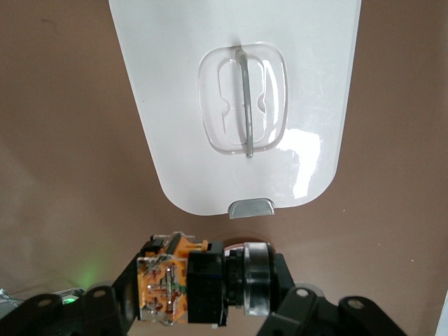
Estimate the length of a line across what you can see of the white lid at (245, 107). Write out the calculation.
Real span ≈ 23.6 cm
Endpoints: (137, 107), (346, 107)
Span in the image = 346 - 137 = 209 px
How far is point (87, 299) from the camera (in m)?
0.108
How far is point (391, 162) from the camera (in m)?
0.536
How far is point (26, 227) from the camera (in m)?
0.589
